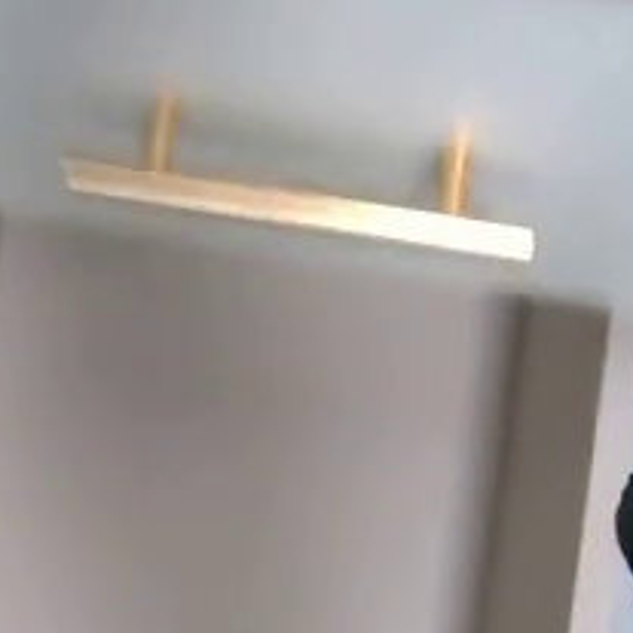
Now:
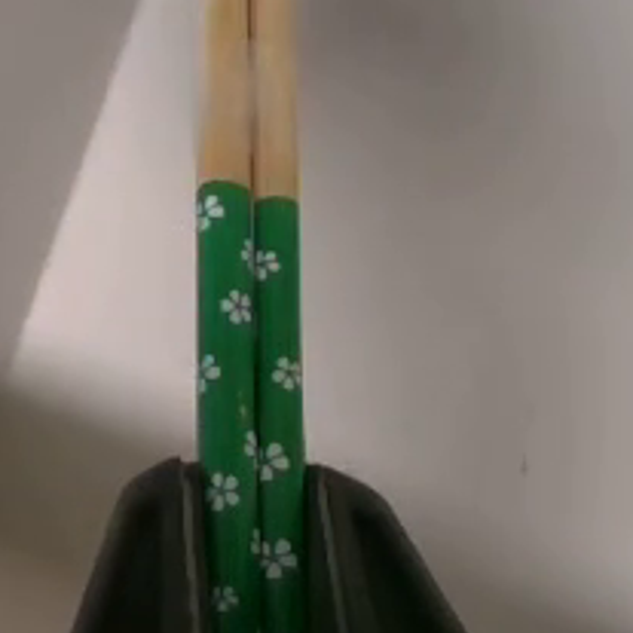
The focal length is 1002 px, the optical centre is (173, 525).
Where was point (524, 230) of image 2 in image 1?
[217, 574]
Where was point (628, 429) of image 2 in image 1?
out of view
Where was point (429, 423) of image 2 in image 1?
out of view
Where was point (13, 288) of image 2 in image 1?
out of view
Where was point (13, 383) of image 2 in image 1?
out of view
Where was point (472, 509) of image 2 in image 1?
out of view
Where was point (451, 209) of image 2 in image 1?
[170, 570]
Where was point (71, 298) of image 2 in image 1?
out of view
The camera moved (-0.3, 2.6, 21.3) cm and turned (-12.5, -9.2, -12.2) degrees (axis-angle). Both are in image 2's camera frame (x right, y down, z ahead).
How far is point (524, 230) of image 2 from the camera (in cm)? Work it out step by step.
Same point in image 1: (217, 574)
Lens distortion: small
Without the rotation = (217, 574) rotated by (12.5, 9.2, 12.2) degrees = (394, 380)
Shift in y = 380 - 230 = 150 px
Pixels from centre = 380 - 525 = -145 px
Depth = (focal length * move down - pixels from centre * move ahead) / shift = (1002 * 2.6 - (-145) * 21.3) / 150 = (2605.2 - (-3088.5)) / 150 = 5693.7 / 150 = 38.0 cm
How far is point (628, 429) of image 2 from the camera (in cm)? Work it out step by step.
Same point in image 1: out of view, so can't triangulate
Estimated depth ≈ 38.0 cm
